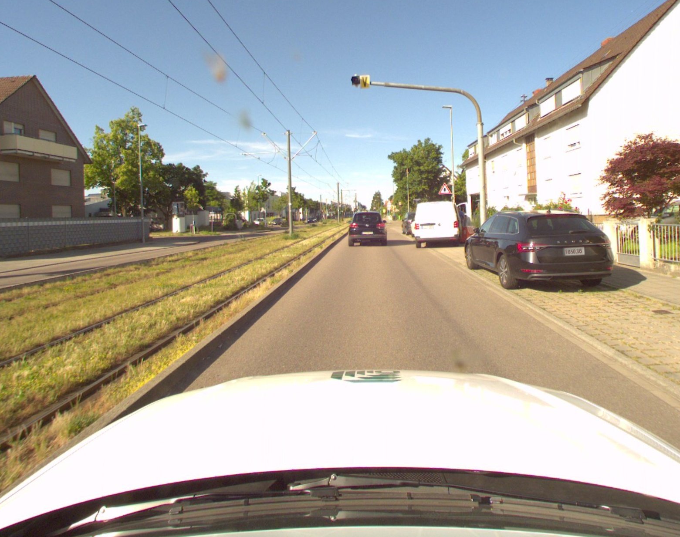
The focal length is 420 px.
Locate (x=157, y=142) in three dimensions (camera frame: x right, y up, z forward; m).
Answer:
(-20.24, 14.00, 46.75)

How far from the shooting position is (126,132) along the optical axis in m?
46.8

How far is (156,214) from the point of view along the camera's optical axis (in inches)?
2394

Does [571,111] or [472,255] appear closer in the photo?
[472,255]

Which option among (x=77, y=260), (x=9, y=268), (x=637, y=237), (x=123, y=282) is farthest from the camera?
(x=77, y=260)

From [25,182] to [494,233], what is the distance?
3267 centimetres

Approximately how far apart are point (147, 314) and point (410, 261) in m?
8.04

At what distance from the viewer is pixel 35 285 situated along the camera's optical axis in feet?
35.8

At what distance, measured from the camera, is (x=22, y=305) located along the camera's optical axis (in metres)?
8.42

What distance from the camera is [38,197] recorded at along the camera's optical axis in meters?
30.6

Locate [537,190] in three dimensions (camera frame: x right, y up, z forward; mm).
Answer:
(13850, 5331, 28342)

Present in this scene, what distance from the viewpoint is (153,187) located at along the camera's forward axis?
1887 inches

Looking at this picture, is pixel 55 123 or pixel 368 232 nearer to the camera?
pixel 368 232

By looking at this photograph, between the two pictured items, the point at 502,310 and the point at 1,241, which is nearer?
the point at 502,310

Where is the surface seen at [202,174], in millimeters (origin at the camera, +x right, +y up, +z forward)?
(-19191, 13178, 59169)

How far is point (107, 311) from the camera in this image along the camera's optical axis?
7.40m

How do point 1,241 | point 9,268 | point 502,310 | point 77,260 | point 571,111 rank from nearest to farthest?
point 502,310
point 9,268
point 77,260
point 1,241
point 571,111

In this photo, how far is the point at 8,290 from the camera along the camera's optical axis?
10.2m

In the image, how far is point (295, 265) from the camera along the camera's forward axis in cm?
1280

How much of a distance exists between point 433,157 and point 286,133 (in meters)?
38.6

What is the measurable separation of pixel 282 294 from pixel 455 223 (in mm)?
10944

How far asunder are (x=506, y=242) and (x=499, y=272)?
26.5 inches

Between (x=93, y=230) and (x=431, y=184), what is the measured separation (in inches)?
1856
